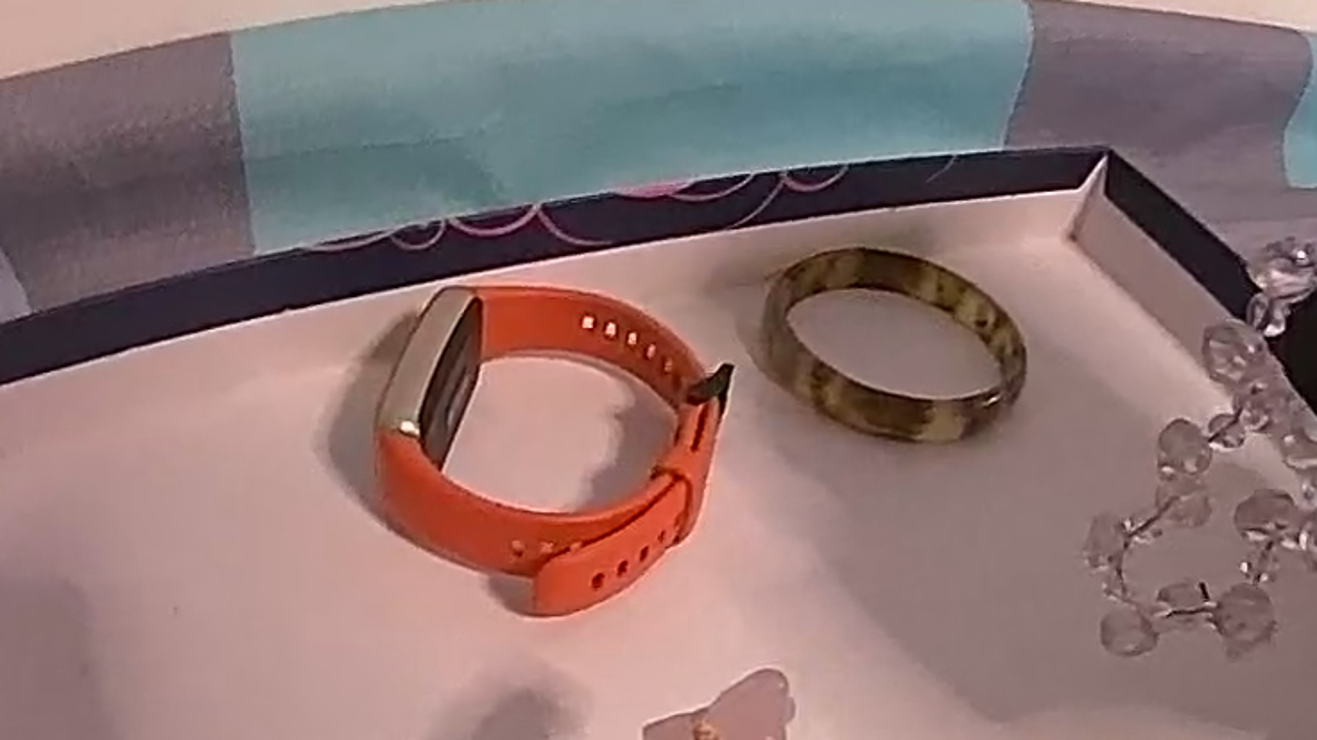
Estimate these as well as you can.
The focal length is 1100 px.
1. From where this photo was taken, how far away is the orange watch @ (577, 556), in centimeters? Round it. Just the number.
18
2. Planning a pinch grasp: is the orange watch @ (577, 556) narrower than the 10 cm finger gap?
Yes.
